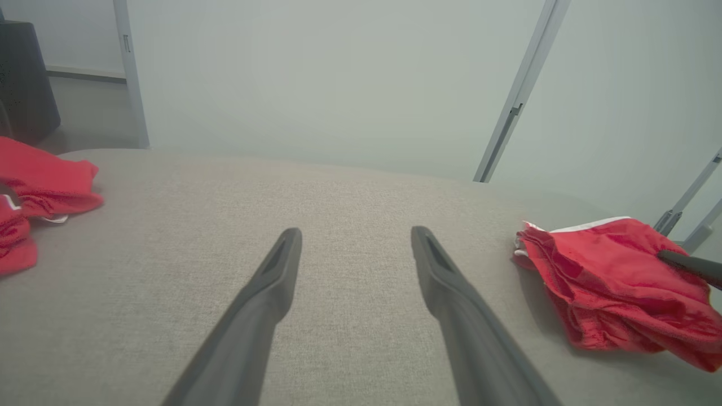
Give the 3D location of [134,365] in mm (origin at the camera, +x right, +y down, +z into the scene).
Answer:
(-142, 95, 168)

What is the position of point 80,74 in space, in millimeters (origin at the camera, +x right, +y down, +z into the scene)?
(-2212, -1123, 2069)

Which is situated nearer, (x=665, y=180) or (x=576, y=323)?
(x=576, y=323)

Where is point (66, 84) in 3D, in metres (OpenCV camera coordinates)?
(-2.184, -0.974, 1.930)

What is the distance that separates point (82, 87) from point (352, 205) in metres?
2.718

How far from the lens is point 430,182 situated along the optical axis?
0.498m

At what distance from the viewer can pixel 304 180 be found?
16.10 inches

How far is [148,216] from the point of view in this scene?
0.277 m

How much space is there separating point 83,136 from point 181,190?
157.6 cm

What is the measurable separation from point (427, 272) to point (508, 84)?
0.863 metres

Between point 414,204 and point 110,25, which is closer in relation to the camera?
point 414,204

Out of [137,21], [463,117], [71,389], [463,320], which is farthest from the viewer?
[463,117]

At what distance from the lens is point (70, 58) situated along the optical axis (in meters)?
2.012

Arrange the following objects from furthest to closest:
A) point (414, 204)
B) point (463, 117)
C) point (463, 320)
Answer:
point (463, 117), point (414, 204), point (463, 320)

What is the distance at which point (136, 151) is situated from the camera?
1.409 feet

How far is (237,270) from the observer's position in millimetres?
239

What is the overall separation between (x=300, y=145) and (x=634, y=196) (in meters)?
1.279

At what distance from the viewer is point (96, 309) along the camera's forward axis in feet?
0.623

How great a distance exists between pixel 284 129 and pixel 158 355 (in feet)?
2.139

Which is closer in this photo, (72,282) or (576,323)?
(72,282)

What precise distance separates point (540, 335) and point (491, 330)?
0.768ft

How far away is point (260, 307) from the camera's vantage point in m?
0.070

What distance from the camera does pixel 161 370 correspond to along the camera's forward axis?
170 millimetres
